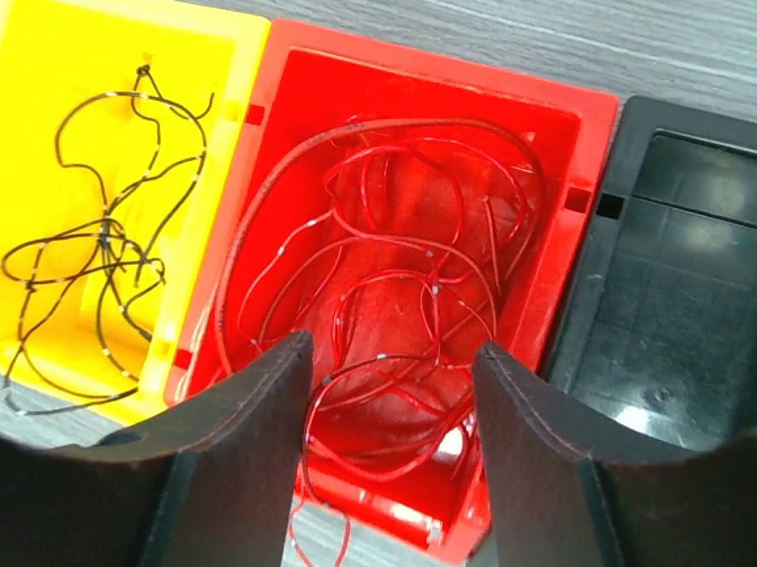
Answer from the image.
In the pointing direction, the distance still to close between the jaws and the yellow bin at (64, 41) is 0.136 metres.
The along-axis distance from the fingertips to the adjoining red bin at (324, 77) works out to 0.091 metres.
With respect to the gripper tips, the lateral displacement of the yellow bin at (64, 41) is 0.141 metres left.
Horizontally, the adjoining red bin at (324, 77) is offset from the gripper to the left.
